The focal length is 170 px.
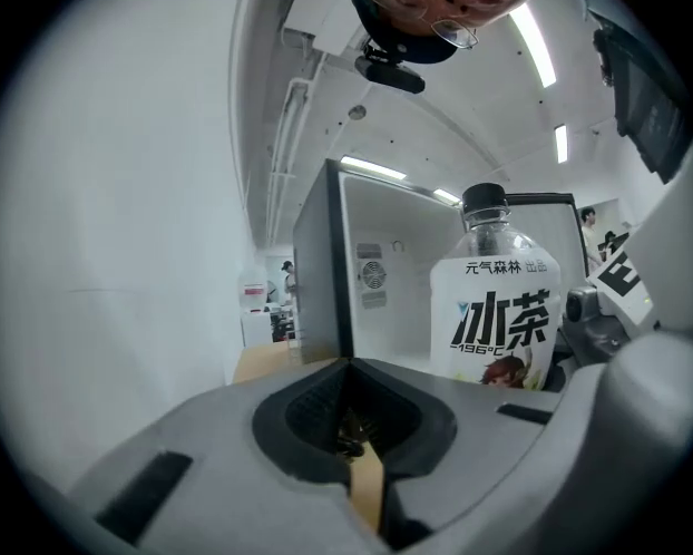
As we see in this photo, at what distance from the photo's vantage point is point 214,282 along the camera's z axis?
1180 millimetres

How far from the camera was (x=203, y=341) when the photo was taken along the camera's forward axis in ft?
2.685

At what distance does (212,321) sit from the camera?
3.448 feet

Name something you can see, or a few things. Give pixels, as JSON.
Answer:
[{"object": "bottle", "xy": [496, 317]}]

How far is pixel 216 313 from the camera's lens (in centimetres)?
118.2

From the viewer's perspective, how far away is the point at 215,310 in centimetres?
116.0
